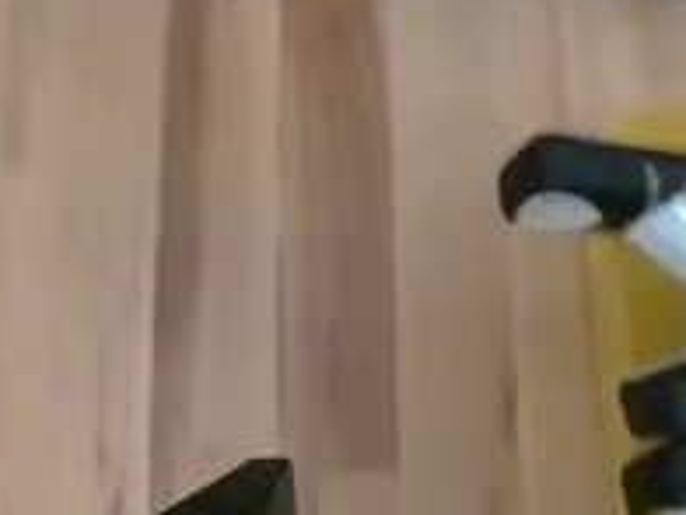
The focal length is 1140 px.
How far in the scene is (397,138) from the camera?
0.448 m

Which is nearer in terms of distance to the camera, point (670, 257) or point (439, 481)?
point (670, 257)

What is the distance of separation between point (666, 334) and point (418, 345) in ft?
0.307

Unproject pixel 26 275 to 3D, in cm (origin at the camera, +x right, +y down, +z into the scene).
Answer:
(-11.3, 0.7, 42.8)

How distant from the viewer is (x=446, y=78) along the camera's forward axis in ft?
1.496

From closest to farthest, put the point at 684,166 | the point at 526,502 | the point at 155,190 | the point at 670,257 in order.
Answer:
the point at 670,257 < the point at 684,166 < the point at 526,502 < the point at 155,190

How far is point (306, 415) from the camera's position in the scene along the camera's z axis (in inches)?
16.17

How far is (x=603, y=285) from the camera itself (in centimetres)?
42.2

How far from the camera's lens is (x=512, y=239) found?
17.08 inches

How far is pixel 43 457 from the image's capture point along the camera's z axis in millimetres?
406

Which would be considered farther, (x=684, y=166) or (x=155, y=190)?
(x=155, y=190)

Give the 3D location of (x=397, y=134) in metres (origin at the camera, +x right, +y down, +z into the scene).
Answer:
(0.023, -0.048, 0.448)

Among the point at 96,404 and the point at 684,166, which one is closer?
the point at 684,166

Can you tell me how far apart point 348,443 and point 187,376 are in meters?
0.062

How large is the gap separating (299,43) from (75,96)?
88mm

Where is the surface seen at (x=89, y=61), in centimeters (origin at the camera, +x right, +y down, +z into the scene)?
(-9.6, -7.5, 45.7)

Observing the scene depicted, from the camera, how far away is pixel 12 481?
0.403m

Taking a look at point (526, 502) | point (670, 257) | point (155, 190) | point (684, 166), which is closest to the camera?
point (670, 257)

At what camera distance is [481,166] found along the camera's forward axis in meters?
0.444

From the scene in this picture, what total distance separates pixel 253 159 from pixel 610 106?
5.66 inches

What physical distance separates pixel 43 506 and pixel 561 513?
18.0cm

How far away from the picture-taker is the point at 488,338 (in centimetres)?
42.0

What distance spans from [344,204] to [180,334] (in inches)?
3.08
